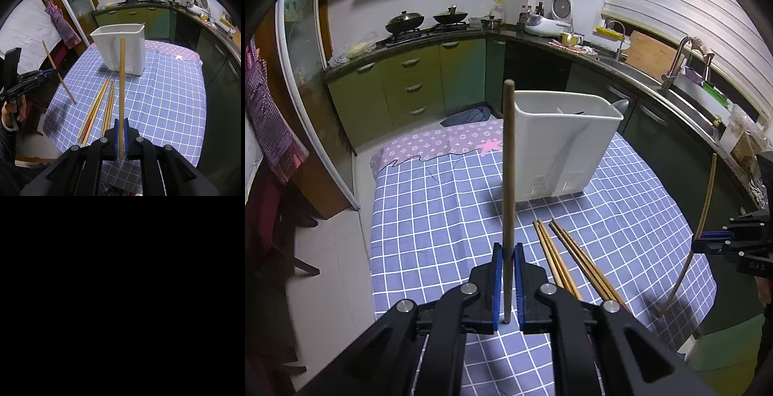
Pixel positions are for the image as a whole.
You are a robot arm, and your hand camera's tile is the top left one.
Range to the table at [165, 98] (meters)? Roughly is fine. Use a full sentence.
Looking through the camera, the table at [165, 98] is about 0.24 m away.
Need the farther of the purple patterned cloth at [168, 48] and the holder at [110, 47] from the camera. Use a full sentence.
For the purple patterned cloth at [168, 48] versus the holder at [110, 47], the deeper object is the purple patterned cloth.
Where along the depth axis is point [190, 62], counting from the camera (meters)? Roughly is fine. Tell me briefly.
Point [190, 62] has a depth from the camera of 0.28 m.
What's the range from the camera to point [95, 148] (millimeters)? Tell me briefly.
Point [95, 148] appears at a camera distance of 68 mm.
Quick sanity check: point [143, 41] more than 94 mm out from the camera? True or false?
true
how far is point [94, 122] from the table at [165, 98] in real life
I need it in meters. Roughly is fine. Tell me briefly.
Straight-line distance, the table at [165, 98] to point [94, 122]: 0.22 m.
